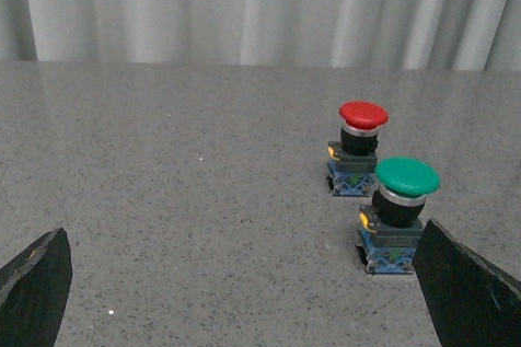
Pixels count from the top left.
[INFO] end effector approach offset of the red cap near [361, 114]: 234 mm
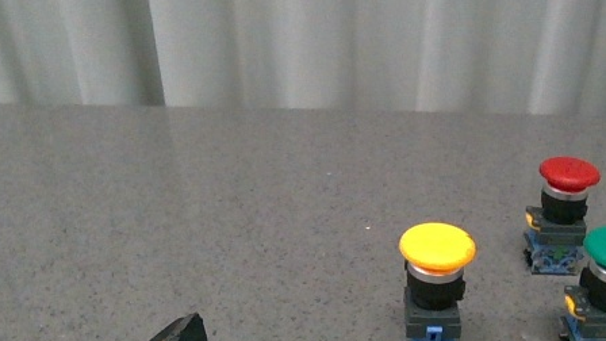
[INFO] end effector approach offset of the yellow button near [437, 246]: 146 mm
